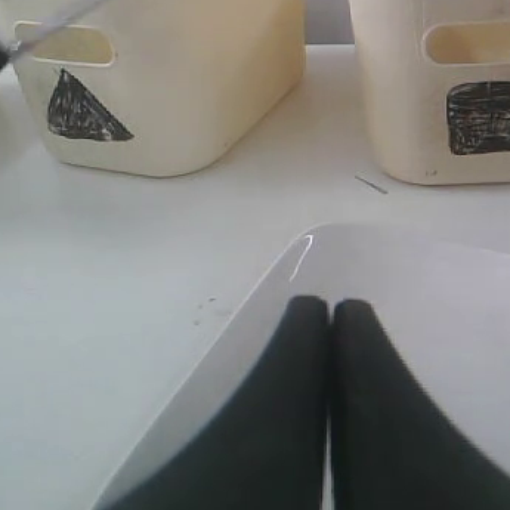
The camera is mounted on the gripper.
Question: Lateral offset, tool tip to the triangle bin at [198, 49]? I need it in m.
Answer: Probably 0.081 metres left.

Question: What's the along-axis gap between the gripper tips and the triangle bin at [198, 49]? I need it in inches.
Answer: 14.7 inches along the approach axis.

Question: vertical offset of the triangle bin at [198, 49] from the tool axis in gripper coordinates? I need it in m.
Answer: It's 0.034 metres down in the gripper's frame.

